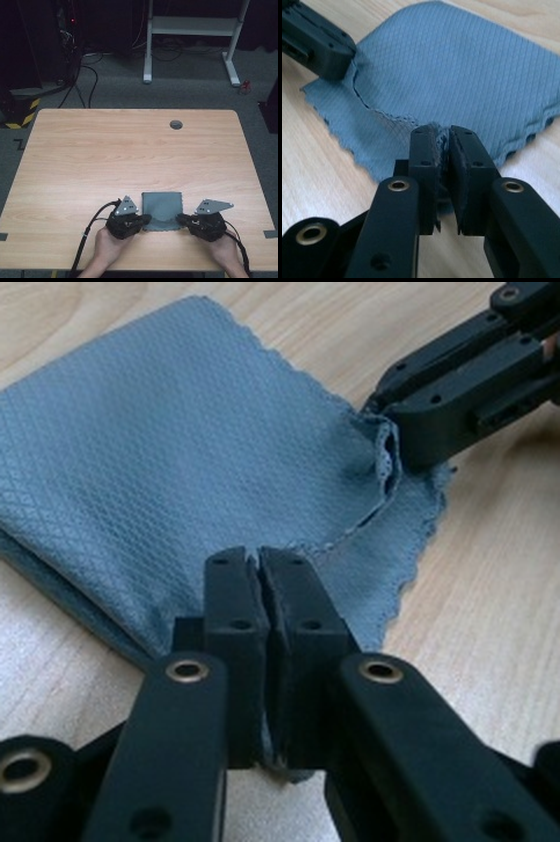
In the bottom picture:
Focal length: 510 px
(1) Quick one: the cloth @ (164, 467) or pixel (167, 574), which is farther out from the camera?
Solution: The cloth @ (164, 467), it's more distant.
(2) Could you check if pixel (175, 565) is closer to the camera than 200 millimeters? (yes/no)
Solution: Yes
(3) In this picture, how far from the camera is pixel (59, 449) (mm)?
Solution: That's 110 millimeters.
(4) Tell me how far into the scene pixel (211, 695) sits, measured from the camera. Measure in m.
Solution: About 0.063 meters from the camera.
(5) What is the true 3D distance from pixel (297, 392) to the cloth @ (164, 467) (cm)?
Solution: Best guess: 6.7 centimeters.
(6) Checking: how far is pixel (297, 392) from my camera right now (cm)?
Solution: 17.3 centimeters, roughly.
